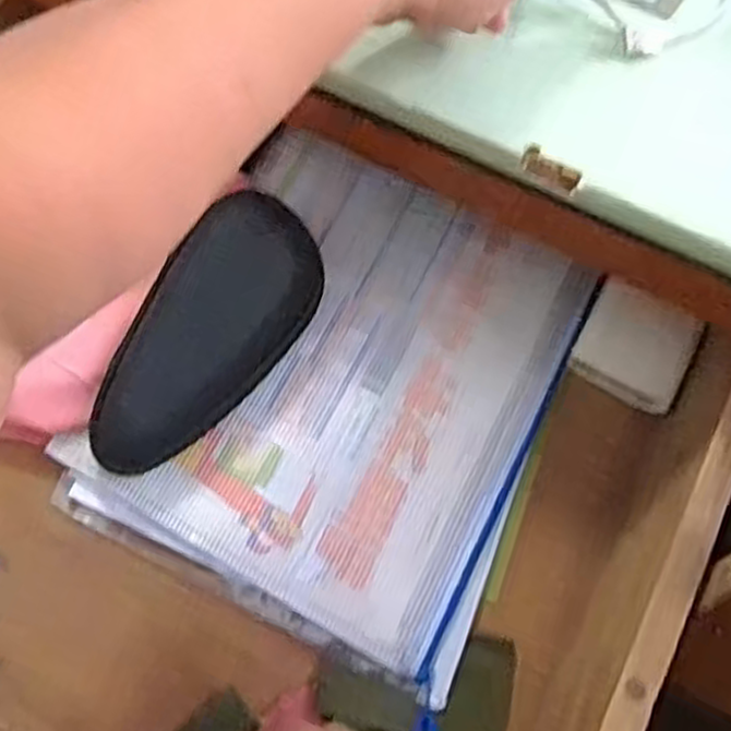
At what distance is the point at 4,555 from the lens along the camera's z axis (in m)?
0.452

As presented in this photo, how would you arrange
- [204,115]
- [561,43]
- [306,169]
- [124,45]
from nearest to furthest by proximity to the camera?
[124,45] → [204,115] → [561,43] → [306,169]

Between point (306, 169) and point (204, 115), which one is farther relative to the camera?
point (306, 169)

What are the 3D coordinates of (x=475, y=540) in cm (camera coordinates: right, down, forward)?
(5.6, 9.2, 46.5)

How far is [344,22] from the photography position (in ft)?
0.939

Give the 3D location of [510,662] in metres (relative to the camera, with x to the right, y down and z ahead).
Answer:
(0.071, 0.152, 0.461)

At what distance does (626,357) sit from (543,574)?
13.5 cm

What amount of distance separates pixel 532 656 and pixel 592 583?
52mm

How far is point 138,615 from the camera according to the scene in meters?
0.454

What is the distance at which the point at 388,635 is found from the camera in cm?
44.6

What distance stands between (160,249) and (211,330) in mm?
177

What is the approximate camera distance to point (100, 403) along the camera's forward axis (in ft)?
1.467

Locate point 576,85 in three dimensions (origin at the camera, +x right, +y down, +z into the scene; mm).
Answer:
(106, -144, 416)

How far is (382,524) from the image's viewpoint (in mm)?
468

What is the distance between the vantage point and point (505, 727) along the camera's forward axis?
0.452 m

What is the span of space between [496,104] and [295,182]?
0.161m

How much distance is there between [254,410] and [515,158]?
210 millimetres

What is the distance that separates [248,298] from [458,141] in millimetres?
149

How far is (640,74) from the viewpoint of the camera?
16.55 inches

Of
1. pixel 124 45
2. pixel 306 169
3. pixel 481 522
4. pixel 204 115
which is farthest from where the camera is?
pixel 306 169

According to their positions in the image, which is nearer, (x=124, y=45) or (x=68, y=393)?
(x=124, y=45)

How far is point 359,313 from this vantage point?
0.506 metres

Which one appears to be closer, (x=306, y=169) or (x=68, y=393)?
(x=68, y=393)
